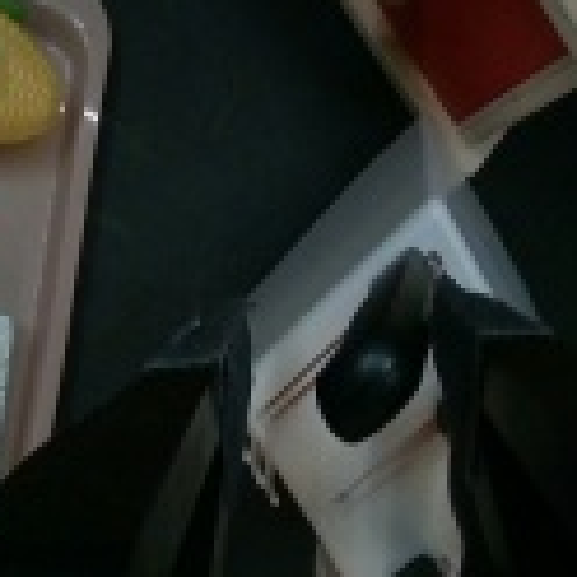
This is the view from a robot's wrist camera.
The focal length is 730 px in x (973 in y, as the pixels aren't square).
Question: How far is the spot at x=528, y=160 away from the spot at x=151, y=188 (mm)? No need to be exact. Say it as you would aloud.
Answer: One hundred seventy-four millimetres

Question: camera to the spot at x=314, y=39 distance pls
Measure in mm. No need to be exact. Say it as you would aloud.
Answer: Three hundred sixteen millimetres

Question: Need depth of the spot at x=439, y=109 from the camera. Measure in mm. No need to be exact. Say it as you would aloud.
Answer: Three hundred twenty millimetres

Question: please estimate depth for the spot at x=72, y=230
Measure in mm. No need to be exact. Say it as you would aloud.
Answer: Two hundred seventy-seven millimetres

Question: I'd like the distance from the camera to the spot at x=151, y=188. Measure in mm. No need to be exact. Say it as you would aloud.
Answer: Two hundred ninety-five millimetres

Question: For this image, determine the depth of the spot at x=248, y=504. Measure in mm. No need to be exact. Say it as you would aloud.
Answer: Two hundred ninety-seven millimetres

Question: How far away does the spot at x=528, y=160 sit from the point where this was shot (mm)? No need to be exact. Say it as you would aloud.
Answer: Three hundred thirty-nine millimetres

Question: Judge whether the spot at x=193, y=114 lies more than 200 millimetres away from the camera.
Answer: Yes

